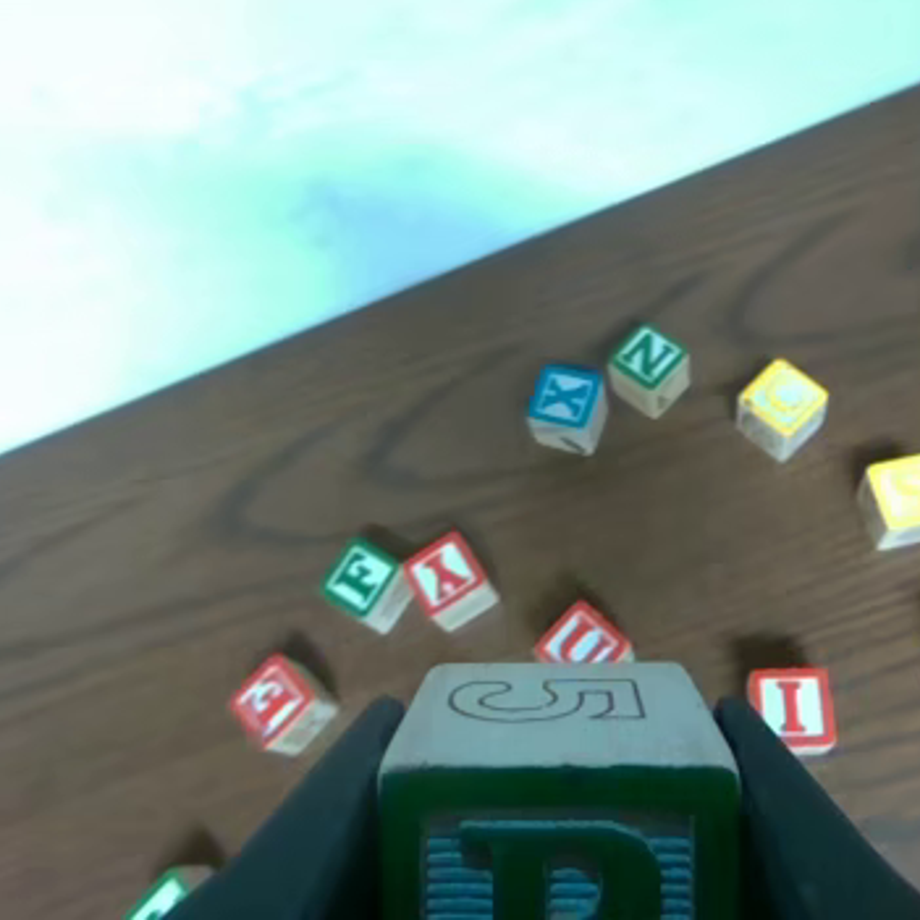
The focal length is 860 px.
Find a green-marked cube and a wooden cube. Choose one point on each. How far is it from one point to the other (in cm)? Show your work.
Green-marked cube: at (368, 591), depth ≈ 38.8 cm
Wooden cube: at (554, 774), depth ≈ 6.9 cm
Offset in the image plane ≈ 8.8 cm
Depth offset = 38.8 − 6.9 = 31.9 cm
Distance = √(offset in the image plane² + depth offset²) = √(8.8² + 31.9²) = 33.1 cm
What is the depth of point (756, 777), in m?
0.072
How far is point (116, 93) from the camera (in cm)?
34.4
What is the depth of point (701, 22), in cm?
40.8
